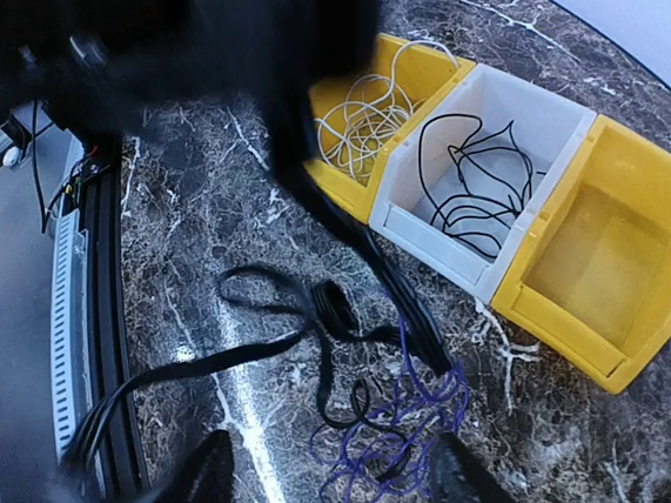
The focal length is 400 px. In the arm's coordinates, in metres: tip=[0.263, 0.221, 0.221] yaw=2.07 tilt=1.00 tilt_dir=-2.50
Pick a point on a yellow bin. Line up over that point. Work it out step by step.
Yellow bin: pixel (340, 174)
Where the gripper would land: (395, 456)
Offset right in the image ≈ -0.029 m
Offset up in the image ≈ 0.230 m
Image right, in the arm's axes = (cos(yaw), sin(yaw)) = (cos(2.07), sin(2.07)) = (-0.479, 0.878)
Image up, in the arm's axes = (-sin(yaw), cos(yaw)) = (-0.878, -0.479)
Move = offset right × image right + offset up × image up = -0.029 × (-0.479, 0.878) + 0.230 × (-0.878, -0.479) = (-0.188, -0.136) m
Goal = tip + move = (0.263, 0.221) + (-0.188, -0.136) = (0.075, 0.085) m
Length of the move = √((-0.188)² + (-0.136)²) = 0.232 m
Lined up already (within 0.02 m)? 0.232 ≥ 0.02, so no
